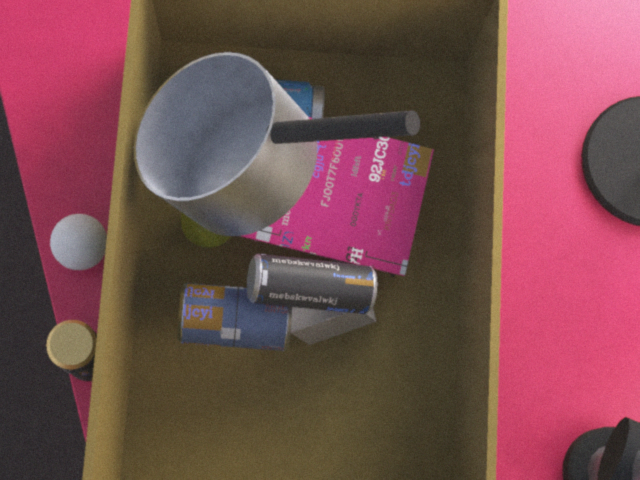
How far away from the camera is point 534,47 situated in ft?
4.891

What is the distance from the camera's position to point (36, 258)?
207.6 centimetres

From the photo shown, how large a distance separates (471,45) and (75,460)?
103.0 centimetres

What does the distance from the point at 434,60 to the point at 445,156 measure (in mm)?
125

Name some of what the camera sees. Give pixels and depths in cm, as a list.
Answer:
- can (311, 284): 125.1 cm

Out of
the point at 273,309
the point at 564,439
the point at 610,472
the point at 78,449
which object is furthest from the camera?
the point at 78,449

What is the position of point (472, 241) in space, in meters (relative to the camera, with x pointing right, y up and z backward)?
(0.173, -0.002, -1.339)

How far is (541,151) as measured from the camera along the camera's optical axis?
1461 mm

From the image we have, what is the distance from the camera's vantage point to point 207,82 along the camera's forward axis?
1272mm

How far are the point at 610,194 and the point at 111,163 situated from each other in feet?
1.990

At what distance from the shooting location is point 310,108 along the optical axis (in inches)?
53.90

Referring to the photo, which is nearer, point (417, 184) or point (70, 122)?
point (417, 184)

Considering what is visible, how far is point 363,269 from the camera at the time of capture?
1.277m

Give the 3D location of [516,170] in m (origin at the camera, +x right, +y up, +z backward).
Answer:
(0.242, 0.086, -1.454)

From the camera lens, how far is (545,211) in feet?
4.738

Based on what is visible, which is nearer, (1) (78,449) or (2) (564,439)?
(2) (564,439)

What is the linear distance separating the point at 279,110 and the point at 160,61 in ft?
1.123

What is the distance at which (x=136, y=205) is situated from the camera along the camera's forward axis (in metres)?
1.332
